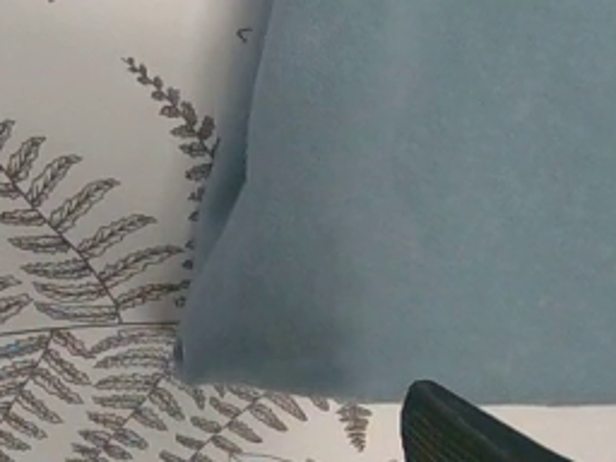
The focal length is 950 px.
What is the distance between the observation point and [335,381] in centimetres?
18.3

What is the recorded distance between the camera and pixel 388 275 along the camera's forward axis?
0.174m

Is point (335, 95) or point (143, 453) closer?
point (335, 95)

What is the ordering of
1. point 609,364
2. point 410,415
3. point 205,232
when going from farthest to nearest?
point 609,364 → point 205,232 → point 410,415

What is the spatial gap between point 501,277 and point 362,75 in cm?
4.8

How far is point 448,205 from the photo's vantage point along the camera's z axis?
17.3 cm

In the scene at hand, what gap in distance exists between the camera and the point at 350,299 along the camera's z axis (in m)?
0.174

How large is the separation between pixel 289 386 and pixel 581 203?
62 mm

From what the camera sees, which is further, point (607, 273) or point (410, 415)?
point (607, 273)

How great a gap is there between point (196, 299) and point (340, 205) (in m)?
0.031

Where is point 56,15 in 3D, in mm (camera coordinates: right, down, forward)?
(-40, -34, 147)

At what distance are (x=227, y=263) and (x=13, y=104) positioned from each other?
4.6cm

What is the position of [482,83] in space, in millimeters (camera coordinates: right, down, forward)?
(28, -24, 165)

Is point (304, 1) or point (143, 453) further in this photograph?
point (143, 453)

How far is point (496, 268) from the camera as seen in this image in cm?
17.9

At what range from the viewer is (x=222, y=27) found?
0.511 feet

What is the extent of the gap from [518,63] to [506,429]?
6.9 cm

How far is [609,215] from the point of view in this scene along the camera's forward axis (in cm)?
17.9

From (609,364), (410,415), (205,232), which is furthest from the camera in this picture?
(609,364)

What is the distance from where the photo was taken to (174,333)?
0.581ft

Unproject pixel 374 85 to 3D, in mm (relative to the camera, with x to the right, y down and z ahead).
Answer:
(10, -24, 160)

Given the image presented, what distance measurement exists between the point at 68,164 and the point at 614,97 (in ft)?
0.308

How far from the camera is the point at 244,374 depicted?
0.178 meters
